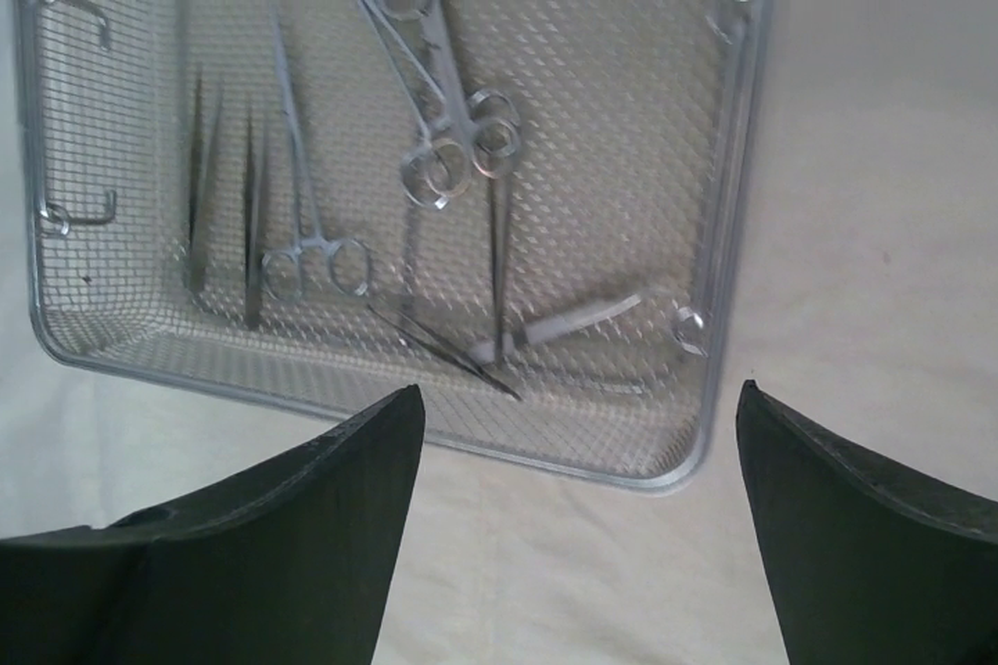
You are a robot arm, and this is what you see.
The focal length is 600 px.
<question>How far does the hand need to go straight ahead to be even with the cloth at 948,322? Measure in metres.</question>
<answer>0.081</answer>
<question>If we only count the gripper's forward direction, how far is the tray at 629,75 from the fingertips? Measure in metres.</question>
<answer>0.184</answer>
<question>Going 0.2 meters along the direction the fingers point: short of the scissors at 287,255 still? (yes/no)</question>
<answer>No</answer>
<question>Determine whether the gripper is lined up with the tray to a tolerance of 0.01 meters. (yes/no)</question>
<answer>No</answer>
